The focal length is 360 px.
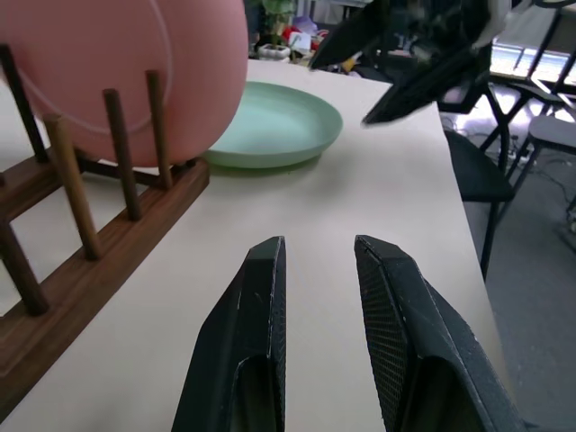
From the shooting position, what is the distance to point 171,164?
0.873 feet

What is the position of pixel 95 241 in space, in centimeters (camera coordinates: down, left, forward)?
(1.2, 10.5, 19.3)

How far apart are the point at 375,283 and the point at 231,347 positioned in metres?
0.035

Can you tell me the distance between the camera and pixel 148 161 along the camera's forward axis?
262 mm

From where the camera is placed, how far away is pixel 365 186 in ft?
1.060

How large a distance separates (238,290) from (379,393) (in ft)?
0.129

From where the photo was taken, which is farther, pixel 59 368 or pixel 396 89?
pixel 396 89

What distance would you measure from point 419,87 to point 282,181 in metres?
0.134

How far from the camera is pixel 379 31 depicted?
272mm

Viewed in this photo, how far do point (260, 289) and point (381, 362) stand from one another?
3.1 centimetres

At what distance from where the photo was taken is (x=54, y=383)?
15.5cm

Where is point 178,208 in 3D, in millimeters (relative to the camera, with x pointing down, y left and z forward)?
(-8, 78, 254)

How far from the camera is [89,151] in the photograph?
0.272 metres

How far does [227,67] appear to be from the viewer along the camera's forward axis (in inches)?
8.53

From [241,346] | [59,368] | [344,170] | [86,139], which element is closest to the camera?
[241,346]

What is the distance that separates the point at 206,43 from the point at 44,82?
0.416ft

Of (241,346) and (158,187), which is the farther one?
(158,187)

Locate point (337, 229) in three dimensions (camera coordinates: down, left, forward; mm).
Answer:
(8, -37, 266)

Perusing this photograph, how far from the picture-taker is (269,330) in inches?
2.51

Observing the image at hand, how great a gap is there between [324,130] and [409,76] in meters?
0.165

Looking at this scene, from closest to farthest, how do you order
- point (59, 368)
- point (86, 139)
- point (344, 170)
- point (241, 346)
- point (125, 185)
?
point (241, 346) < point (59, 368) < point (125, 185) < point (86, 139) < point (344, 170)

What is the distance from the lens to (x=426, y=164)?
0.372 meters

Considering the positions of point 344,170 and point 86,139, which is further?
point 344,170
